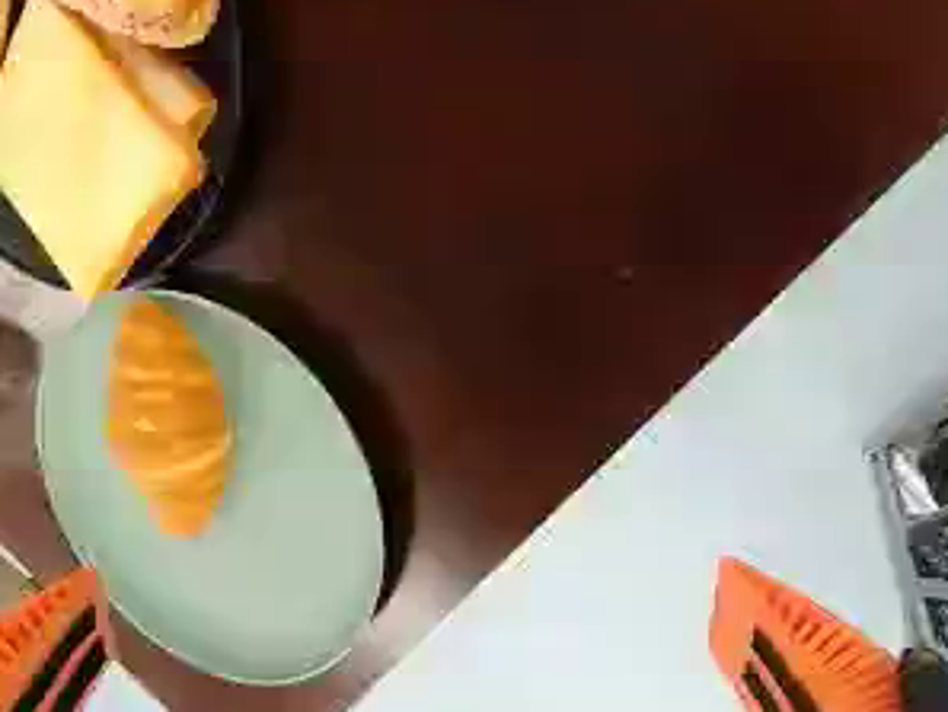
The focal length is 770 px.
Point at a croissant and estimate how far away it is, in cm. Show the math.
Pixel: (167, 413)
Opposite edges: (169, 311), (169, 531)
Apparent span = 531 - 311 = 220 px
Physical span ≈ 13.2 cm
Depth = focal length · physical span / apparent span = 770 · 13.2 / 220 = 46.2 cm
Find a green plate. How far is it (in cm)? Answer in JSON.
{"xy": [260, 598], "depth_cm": 48.7}
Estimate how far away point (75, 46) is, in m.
0.366
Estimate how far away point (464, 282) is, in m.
0.367
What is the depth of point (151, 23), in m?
0.336
